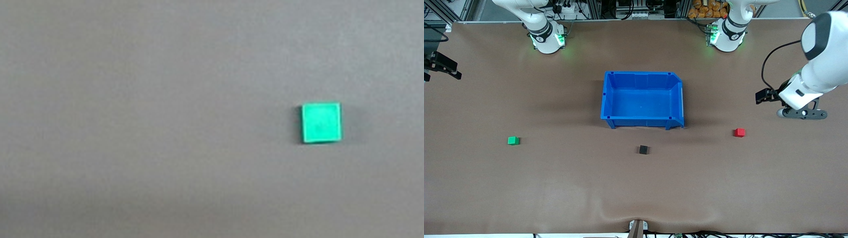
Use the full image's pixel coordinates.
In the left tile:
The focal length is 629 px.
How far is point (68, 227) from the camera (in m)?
0.642
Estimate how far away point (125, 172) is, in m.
0.633
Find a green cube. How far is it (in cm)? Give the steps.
Position in the image: (319, 122)
Edge pixels: (301, 122), (342, 122)
Size in pixels = 342 - 301 = 41 px
Real size ~ 3.8 cm
Distance = focal length * real size / size in pixels = 629 * 3.8 / 41 = 58.3 cm
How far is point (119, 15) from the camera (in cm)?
61.1
